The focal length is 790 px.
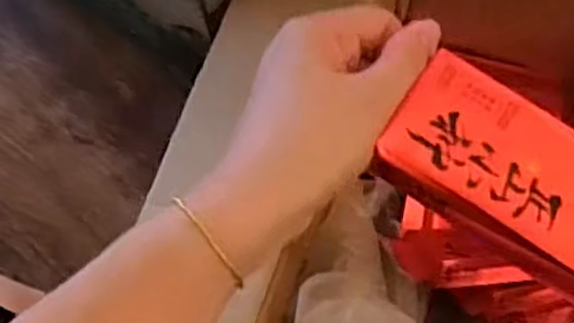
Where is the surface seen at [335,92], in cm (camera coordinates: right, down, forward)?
(1.9, -2.7, 31.3)

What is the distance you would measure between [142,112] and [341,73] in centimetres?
60.7

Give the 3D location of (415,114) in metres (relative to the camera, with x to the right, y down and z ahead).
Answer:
(0.052, -0.019, 0.317)

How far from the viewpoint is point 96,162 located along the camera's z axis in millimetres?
880

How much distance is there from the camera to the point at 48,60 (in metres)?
0.893

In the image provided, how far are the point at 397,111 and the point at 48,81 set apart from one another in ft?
2.130

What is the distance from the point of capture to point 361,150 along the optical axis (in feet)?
1.022

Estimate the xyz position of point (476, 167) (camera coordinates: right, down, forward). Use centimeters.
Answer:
(7.5, 0.3, 31.0)

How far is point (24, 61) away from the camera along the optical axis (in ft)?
2.935

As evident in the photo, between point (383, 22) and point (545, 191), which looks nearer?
point (545, 191)

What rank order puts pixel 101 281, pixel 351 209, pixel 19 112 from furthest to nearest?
pixel 19 112 > pixel 351 209 > pixel 101 281

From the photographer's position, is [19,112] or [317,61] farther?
[19,112]

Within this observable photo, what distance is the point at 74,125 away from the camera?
875 mm

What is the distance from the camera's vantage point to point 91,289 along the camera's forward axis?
0.288 metres

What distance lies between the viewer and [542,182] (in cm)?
31.0

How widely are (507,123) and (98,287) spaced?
17.2cm

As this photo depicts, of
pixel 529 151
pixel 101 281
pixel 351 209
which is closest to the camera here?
pixel 101 281

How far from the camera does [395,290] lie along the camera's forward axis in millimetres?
613

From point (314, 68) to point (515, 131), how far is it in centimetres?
8.6

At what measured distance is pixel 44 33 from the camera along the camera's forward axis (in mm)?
905

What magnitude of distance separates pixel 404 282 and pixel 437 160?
12.67 inches

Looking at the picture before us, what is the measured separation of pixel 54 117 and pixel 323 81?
2.047 feet

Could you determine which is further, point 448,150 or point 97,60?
point 97,60
